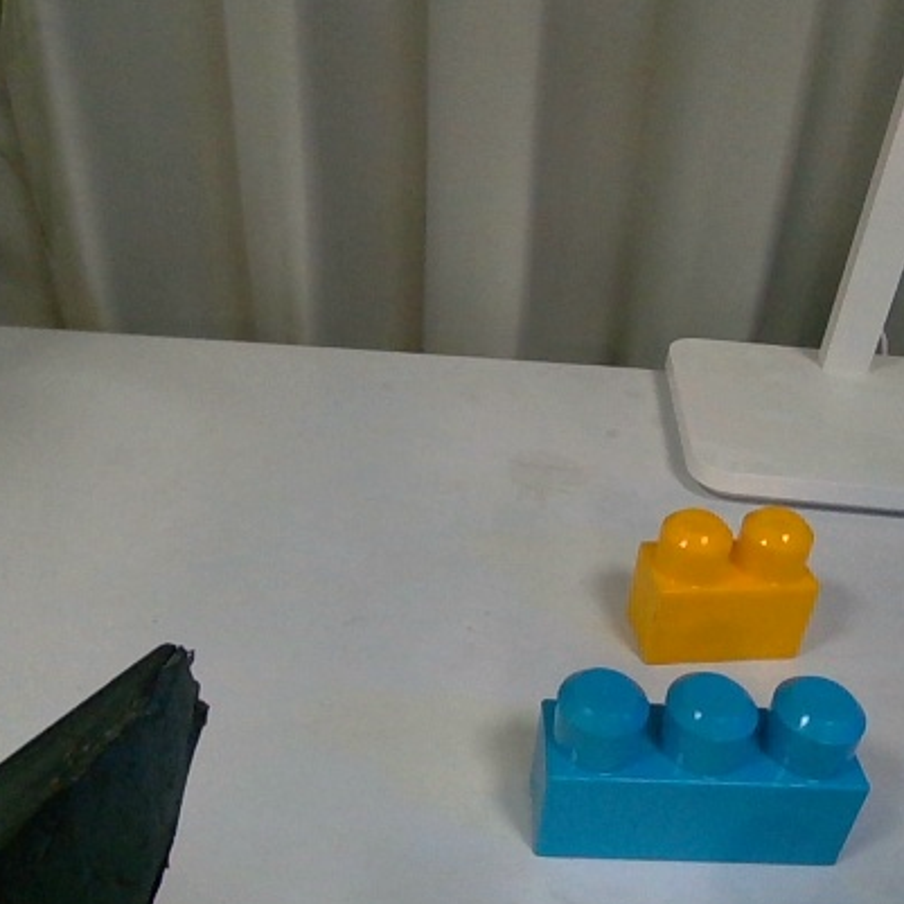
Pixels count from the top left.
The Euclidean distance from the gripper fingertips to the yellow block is 25.4 cm.
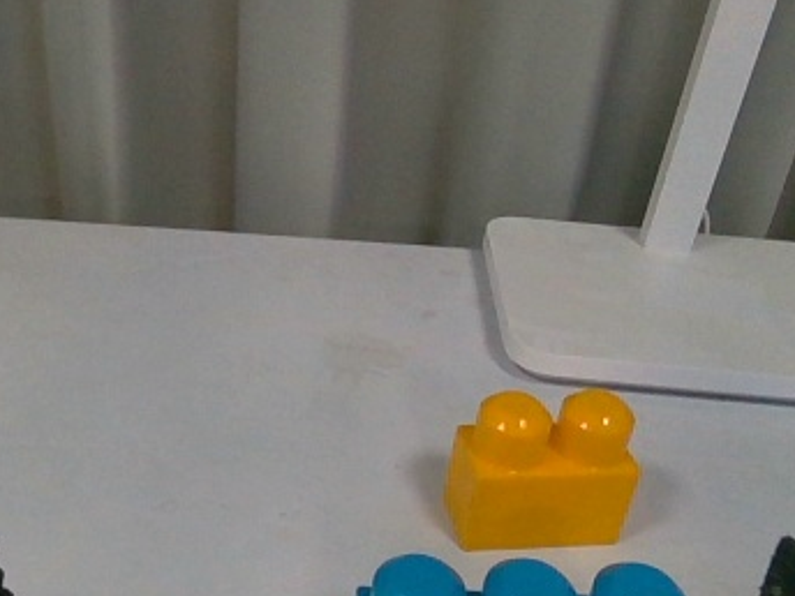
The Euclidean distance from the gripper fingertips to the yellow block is 25.2 cm.
